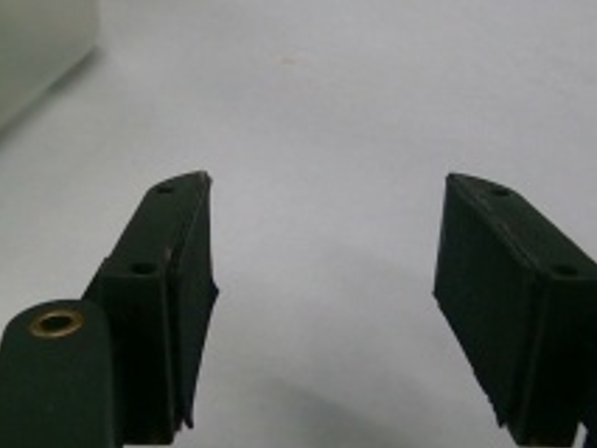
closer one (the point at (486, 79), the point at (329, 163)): The point at (329, 163).
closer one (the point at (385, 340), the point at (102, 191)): The point at (385, 340).
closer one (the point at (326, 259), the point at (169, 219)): The point at (169, 219).
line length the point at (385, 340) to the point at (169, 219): 70 millimeters.
